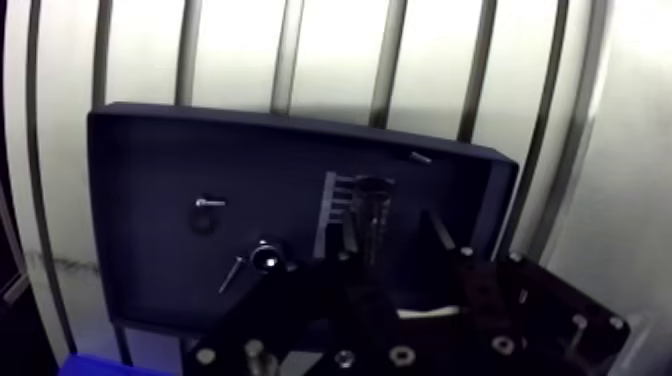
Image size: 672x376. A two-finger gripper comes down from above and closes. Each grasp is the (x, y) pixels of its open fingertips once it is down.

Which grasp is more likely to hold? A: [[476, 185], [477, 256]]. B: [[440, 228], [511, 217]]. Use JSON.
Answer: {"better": "B", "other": "finger_hits_object"}

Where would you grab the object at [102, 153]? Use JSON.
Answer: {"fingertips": [[271, 304], [281, 200]]}

